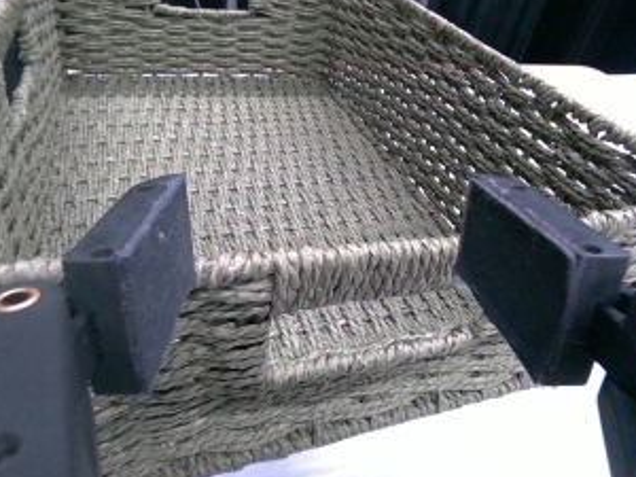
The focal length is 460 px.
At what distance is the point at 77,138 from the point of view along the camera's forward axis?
0.332 metres

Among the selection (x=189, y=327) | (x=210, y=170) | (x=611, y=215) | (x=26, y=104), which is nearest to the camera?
(x=189, y=327)

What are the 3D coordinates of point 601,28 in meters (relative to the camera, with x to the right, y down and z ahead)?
(0.742, -0.552, 1.221)

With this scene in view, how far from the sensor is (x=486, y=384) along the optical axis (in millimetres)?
219

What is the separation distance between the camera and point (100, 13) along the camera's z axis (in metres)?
0.376

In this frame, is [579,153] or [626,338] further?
[579,153]

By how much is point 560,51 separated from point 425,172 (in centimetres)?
124.9

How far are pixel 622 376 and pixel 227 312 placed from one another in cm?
8.5

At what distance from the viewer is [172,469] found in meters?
0.173

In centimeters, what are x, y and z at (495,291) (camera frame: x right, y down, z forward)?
(3.8, 1.2, 10.1)

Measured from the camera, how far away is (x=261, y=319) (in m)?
0.124

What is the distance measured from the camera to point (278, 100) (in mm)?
434

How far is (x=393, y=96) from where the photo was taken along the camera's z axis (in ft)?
1.188

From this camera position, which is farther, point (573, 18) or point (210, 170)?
point (573, 18)

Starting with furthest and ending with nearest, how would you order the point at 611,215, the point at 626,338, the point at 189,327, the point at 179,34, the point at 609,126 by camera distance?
the point at 179,34
the point at 609,126
the point at 611,215
the point at 189,327
the point at 626,338

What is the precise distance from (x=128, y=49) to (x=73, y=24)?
4.6 cm

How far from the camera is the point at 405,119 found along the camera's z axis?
349 millimetres

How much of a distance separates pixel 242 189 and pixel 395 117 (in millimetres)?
137

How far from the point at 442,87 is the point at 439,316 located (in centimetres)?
15.2

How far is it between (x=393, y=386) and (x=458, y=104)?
0.183 meters

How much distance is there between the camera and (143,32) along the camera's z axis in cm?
39.5

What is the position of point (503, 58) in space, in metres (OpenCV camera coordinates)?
(0.102, -0.100, 0.256)

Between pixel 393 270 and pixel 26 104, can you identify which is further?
pixel 26 104
